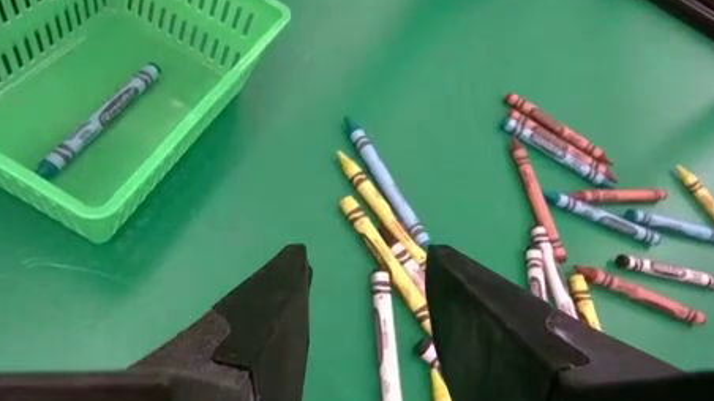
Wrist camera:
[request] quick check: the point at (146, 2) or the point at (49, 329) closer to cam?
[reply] The point at (49, 329)
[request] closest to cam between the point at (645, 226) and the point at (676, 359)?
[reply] The point at (676, 359)
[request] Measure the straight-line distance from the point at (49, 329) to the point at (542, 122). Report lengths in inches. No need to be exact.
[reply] 13 inches
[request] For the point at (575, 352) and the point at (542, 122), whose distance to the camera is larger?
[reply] The point at (542, 122)
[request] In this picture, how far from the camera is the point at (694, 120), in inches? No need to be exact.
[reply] 18 inches
